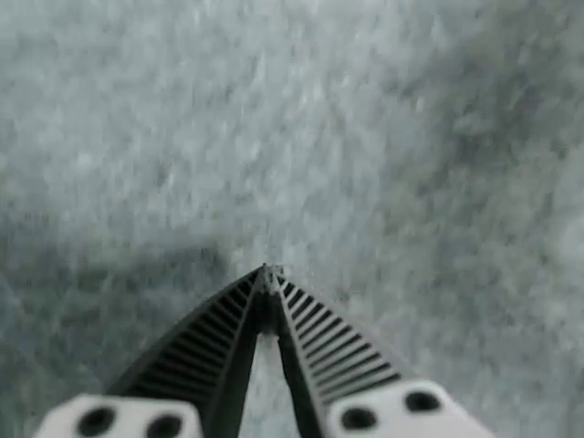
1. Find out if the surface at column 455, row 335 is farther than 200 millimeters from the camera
No
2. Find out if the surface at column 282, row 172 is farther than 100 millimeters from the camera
Yes
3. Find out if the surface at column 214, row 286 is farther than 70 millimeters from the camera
Yes
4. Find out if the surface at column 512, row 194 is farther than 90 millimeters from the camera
Yes
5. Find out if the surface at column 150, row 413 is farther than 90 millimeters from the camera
No
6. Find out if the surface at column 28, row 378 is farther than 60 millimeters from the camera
Yes
